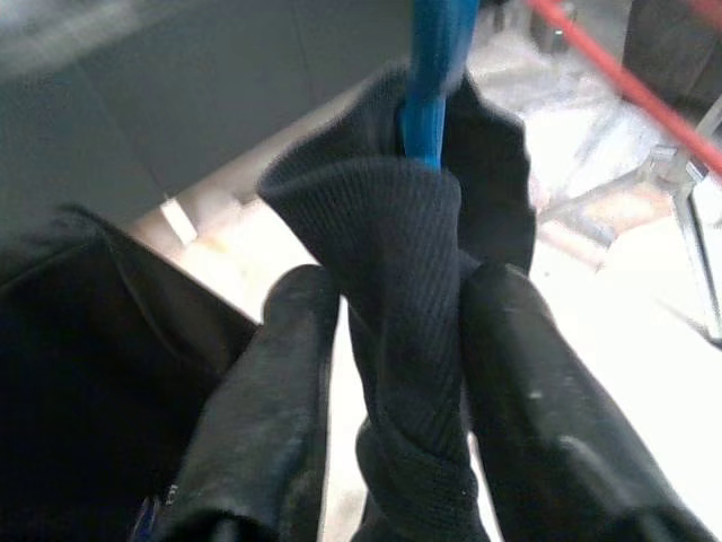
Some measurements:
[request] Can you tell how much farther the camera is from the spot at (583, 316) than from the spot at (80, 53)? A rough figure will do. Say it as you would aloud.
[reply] two hundred twenty-eight millimetres
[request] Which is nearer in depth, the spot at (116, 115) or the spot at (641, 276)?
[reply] the spot at (116, 115)
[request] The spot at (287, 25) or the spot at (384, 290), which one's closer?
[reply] the spot at (384, 290)
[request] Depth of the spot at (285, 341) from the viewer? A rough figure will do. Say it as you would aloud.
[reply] seventy-four millimetres
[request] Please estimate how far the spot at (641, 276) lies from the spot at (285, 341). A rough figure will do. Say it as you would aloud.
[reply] nine hundred ninety-eight millimetres
